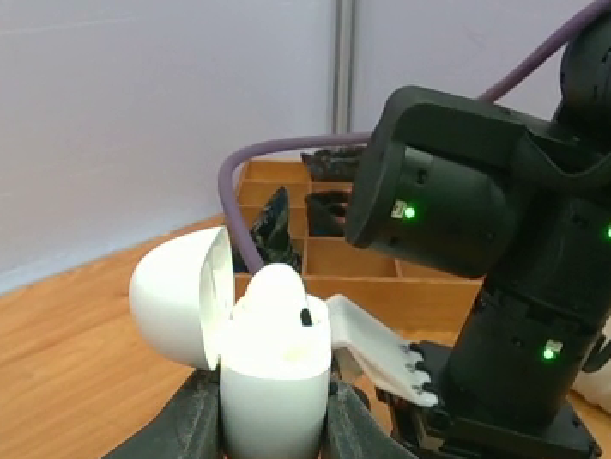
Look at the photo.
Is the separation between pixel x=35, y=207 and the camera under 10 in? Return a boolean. false
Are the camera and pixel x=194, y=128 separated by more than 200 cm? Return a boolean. false
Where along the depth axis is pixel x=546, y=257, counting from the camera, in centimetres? 28.4
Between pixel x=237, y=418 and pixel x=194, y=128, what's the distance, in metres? 0.749
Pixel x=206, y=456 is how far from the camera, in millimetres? 92
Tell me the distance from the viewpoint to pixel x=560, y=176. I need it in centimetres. 26.7
